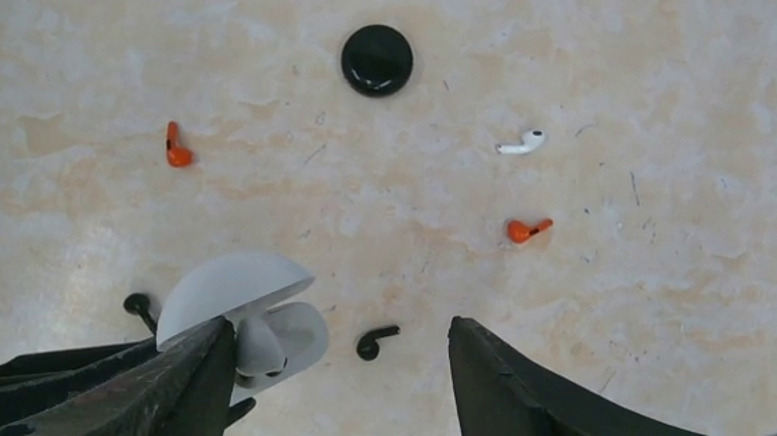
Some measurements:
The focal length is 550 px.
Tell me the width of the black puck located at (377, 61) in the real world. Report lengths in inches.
~1.9 inches.
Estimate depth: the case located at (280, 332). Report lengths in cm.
~15.4 centimetres.
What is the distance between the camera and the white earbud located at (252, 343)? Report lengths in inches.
~5.9 inches.
